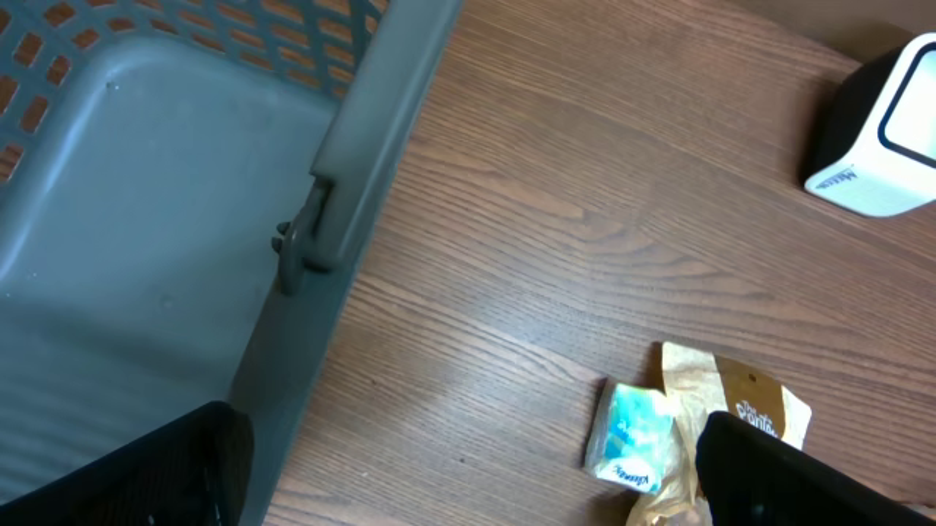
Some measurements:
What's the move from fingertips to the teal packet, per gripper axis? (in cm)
12.1 right, 19.8 down, 18.8 forward
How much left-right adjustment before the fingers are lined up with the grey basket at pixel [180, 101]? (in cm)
21.4 left
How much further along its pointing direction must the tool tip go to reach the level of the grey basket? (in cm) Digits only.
29.5
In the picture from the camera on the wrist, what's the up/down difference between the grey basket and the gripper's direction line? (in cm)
2.7 up
